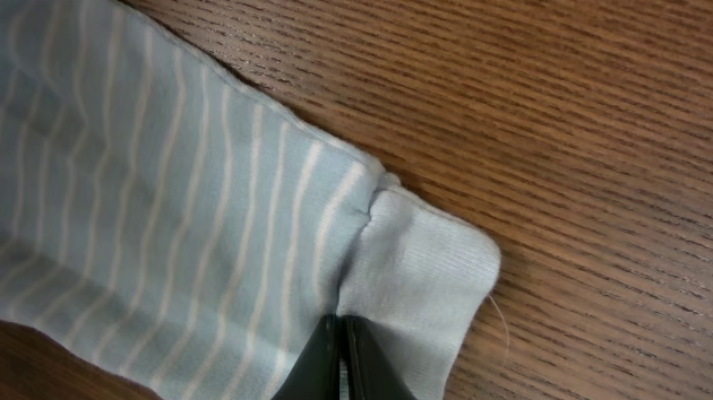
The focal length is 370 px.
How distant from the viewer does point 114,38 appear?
10.3 centimetres

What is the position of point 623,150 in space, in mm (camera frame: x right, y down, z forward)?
(60, -11, 82)

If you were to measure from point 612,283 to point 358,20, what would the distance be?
87 mm

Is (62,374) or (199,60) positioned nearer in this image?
(199,60)

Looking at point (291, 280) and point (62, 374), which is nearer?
point (291, 280)

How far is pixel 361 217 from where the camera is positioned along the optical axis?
93 mm

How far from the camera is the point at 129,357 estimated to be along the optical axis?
112 millimetres

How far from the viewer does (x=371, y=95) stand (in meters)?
0.092

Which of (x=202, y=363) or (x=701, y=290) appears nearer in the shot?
(x=701, y=290)

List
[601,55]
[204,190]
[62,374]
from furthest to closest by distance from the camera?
[62,374]
[204,190]
[601,55]

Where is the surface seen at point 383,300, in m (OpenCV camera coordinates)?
(0.007, 0.026, 0.095)

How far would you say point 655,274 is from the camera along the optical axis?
0.084 meters

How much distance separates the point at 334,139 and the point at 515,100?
44mm

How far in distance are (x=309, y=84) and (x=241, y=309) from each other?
6.5 centimetres

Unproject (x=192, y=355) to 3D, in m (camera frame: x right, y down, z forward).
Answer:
(-0.049, 0.047, 0.109)

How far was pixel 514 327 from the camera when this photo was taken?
91mm

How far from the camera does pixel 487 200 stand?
0.291ft

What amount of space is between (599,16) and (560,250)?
52 millimetres

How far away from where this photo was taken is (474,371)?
0.311ft

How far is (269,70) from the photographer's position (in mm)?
96

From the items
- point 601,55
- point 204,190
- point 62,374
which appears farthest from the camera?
point 62,374

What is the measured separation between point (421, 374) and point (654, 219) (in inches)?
2.59
